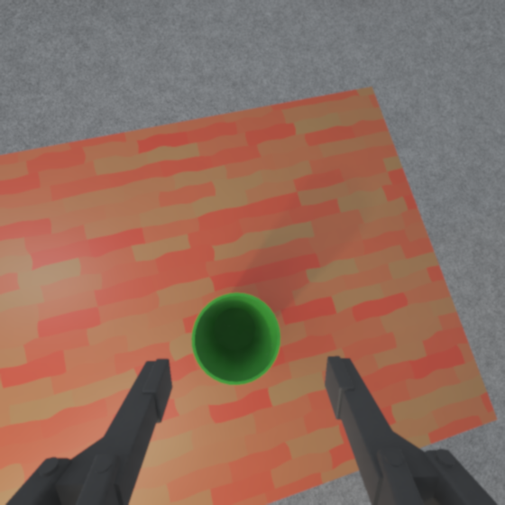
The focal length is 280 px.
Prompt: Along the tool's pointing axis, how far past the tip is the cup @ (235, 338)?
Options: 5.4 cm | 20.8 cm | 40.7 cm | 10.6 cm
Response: 20.8 cm

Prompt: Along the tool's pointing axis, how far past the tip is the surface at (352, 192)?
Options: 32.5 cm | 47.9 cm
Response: 32.5 cm

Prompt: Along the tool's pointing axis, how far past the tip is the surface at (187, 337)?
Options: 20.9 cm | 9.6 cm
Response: 20.9 cm

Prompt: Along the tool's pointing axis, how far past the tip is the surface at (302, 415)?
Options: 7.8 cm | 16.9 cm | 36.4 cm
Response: 16.9 cm

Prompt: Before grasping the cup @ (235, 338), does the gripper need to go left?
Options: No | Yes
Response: Yes

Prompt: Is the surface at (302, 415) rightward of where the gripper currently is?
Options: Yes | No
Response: Yes

